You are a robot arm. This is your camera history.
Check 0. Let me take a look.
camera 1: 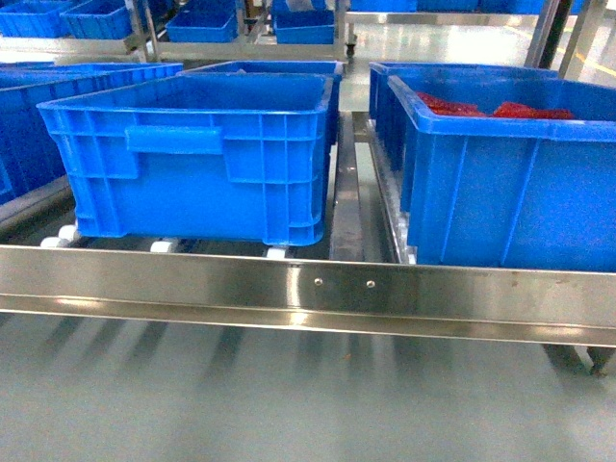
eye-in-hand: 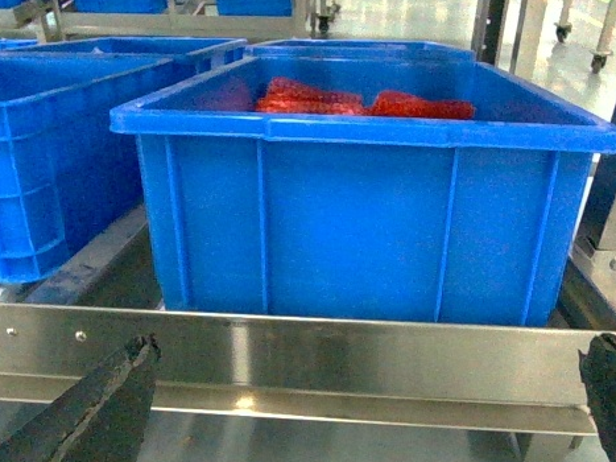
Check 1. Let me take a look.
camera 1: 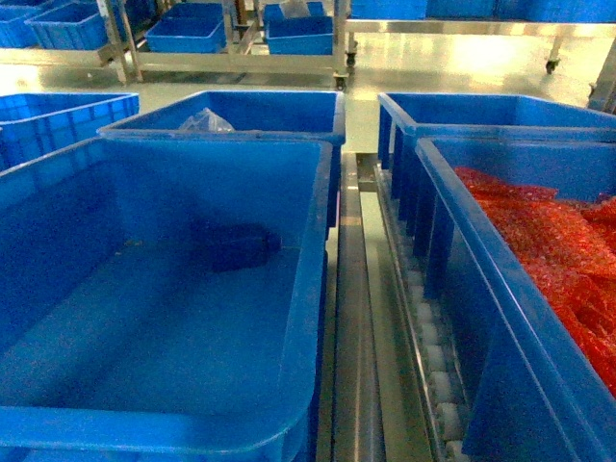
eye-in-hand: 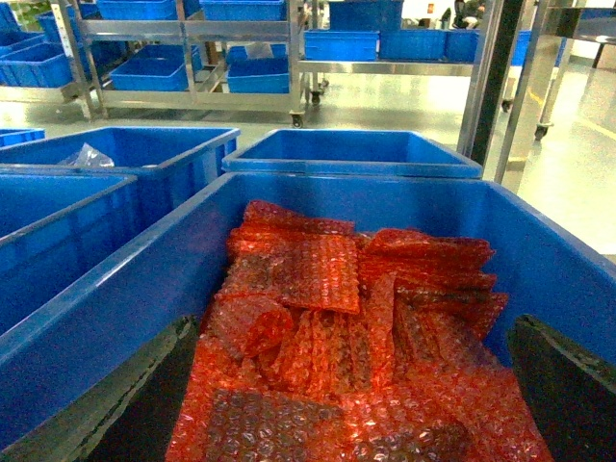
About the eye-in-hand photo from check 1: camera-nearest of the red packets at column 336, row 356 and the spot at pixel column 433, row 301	The red packets at column 336, row 356
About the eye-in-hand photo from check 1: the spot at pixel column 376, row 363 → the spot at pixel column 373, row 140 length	73.5 centimetres
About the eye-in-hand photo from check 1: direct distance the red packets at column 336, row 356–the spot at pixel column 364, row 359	2.2 centimetres
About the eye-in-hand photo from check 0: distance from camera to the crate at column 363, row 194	37.9 centimetres
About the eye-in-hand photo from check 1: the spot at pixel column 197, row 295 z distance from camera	37.1 centimetres
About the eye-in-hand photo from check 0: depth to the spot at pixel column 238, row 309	43.8 centimetres
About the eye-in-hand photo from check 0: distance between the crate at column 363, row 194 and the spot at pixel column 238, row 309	14.6 centimetres
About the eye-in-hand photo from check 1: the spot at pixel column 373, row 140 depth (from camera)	93.5 centimetres
